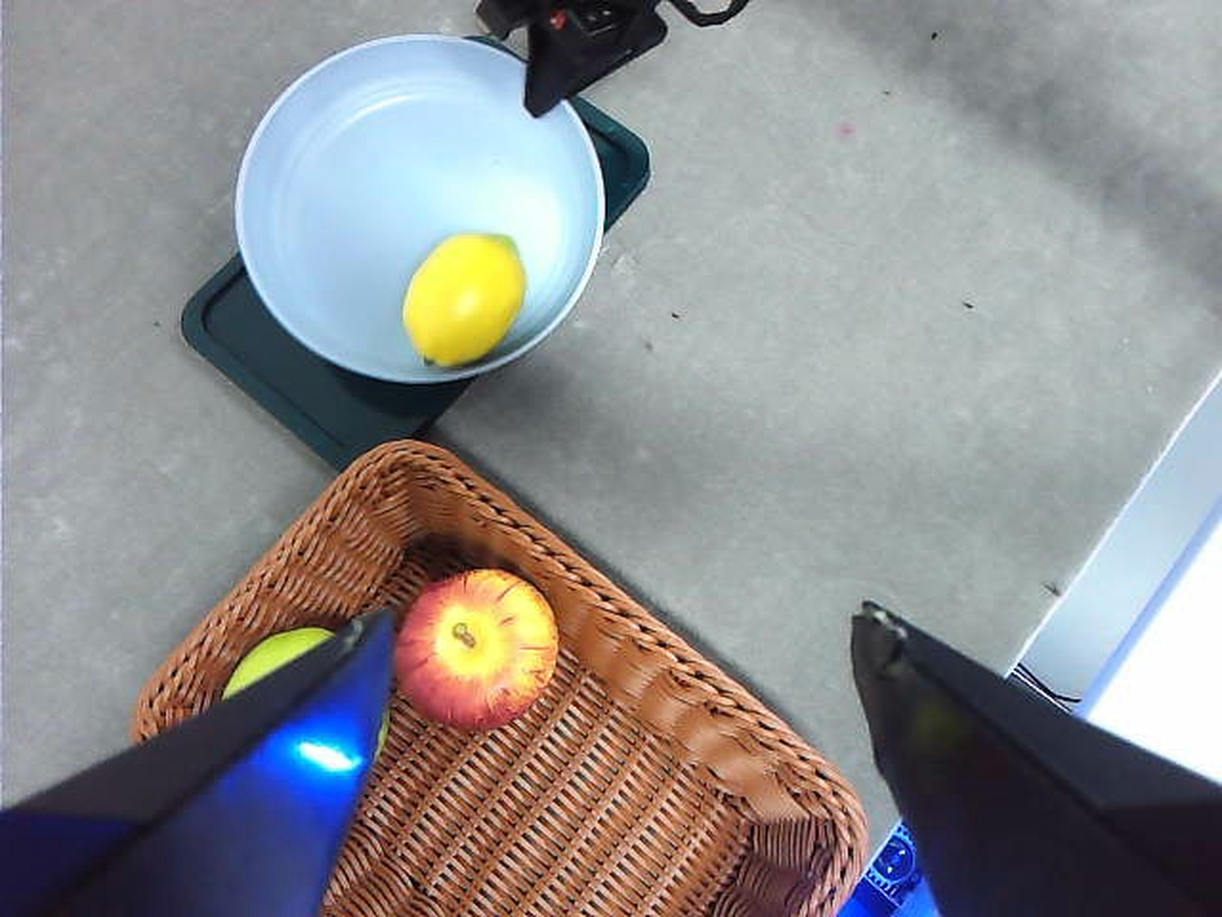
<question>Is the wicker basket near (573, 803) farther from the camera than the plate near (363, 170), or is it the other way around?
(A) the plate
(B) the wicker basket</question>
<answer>(A) the plate</answer>
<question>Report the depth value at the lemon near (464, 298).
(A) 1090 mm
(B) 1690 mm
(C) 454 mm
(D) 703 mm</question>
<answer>(C) 454 mm</answer>
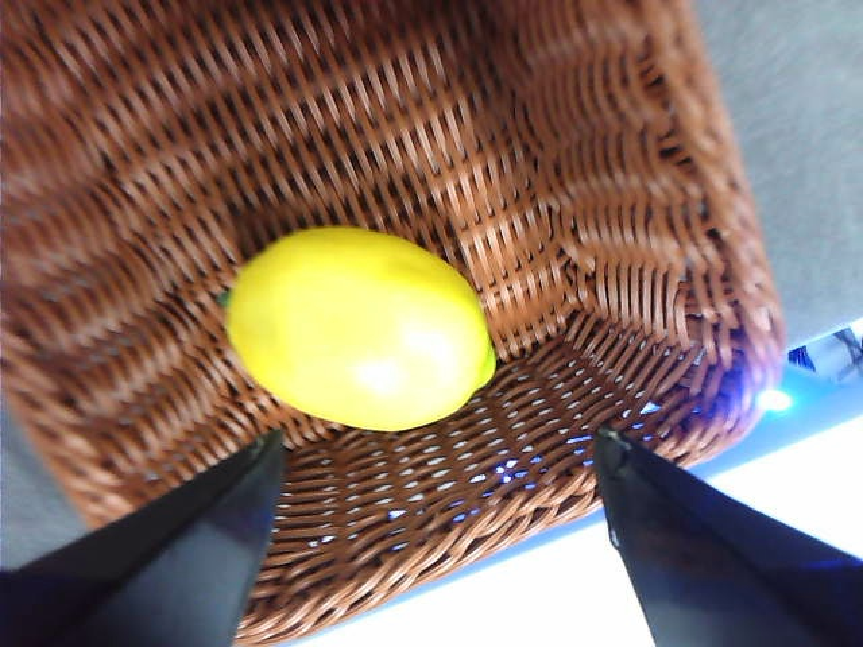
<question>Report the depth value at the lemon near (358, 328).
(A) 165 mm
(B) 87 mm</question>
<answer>(A) 165 mm</answer>
